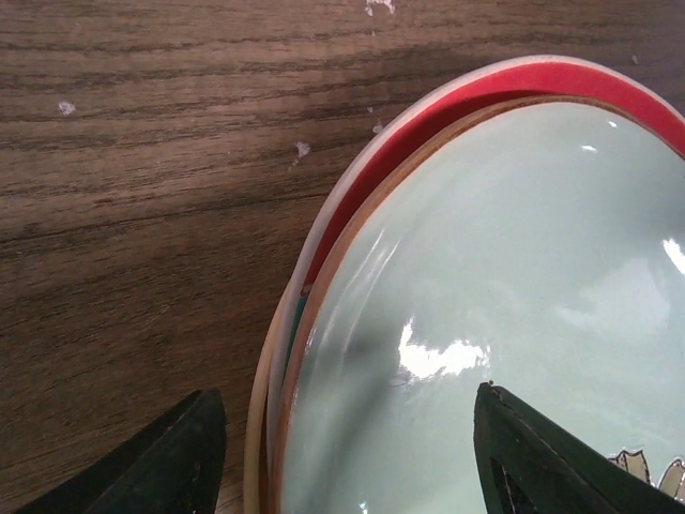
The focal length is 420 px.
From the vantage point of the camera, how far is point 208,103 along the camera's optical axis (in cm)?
13.1

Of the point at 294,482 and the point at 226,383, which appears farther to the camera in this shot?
the point at 226,383

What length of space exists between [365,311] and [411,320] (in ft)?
0.06

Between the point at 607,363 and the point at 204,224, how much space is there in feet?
0.48

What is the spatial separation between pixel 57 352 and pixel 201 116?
78 millimetres

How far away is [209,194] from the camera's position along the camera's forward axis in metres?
0.13

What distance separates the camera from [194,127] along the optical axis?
128mm

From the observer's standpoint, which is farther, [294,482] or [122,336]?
[122,336]

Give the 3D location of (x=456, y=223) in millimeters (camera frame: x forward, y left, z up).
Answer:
(114, -30, 10)

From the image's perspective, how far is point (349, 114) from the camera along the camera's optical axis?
0.15 m

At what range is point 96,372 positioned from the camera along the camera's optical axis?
0.11 metres

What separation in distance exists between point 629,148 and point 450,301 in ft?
0.26

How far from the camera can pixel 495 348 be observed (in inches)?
5.16

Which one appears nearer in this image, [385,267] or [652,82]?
[385,267]

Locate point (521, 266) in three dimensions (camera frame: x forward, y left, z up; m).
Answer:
(0.131, -0.055, -0.002)

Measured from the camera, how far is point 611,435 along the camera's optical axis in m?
0.15

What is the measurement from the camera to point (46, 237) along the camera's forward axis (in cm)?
10.8
